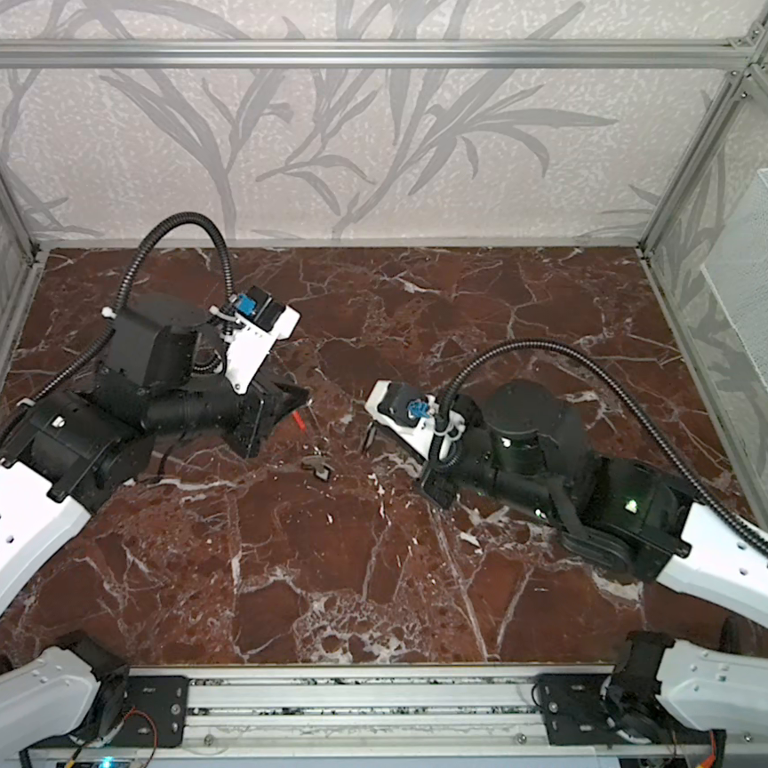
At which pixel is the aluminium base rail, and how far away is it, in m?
(467, 712), 0.760 m
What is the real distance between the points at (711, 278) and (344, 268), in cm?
57.9
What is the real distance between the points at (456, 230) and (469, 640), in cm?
73.3
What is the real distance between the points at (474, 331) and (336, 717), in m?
0.615
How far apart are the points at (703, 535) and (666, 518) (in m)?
0.026
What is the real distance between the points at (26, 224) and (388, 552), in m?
0.871
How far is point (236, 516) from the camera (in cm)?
90.5
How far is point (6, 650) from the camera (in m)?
0.799
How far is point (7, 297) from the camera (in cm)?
122.6
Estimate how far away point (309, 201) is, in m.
1.220
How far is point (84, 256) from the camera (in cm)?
123.1
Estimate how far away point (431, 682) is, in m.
0.785
